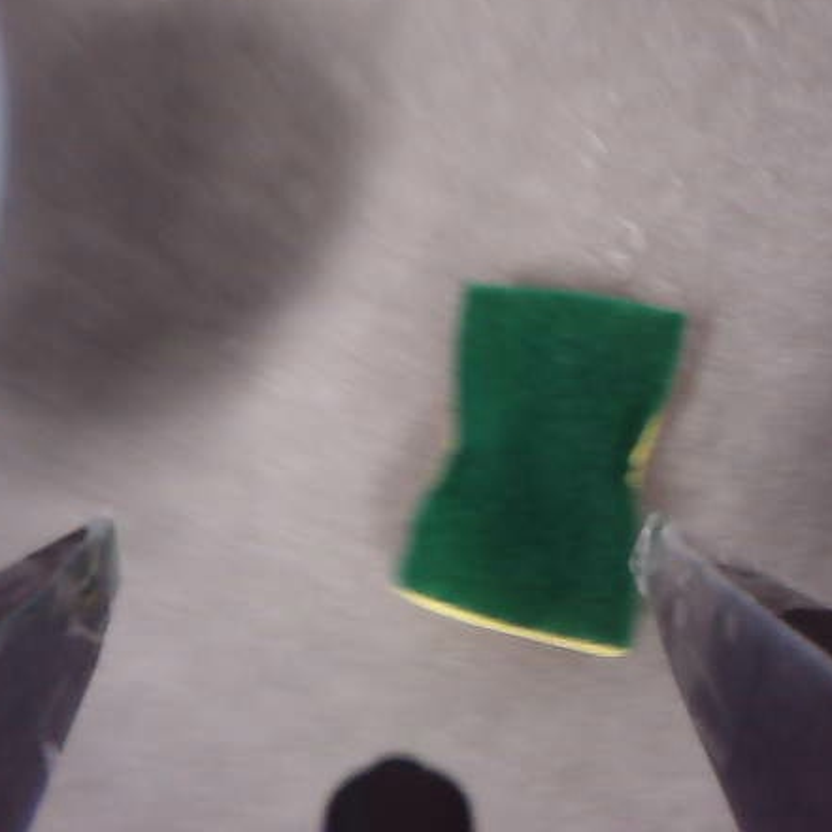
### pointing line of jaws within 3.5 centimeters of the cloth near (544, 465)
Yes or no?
No.

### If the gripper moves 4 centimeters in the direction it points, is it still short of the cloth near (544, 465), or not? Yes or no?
Yes.

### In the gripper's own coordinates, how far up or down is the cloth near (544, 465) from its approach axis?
Down 4.1 centimeters.

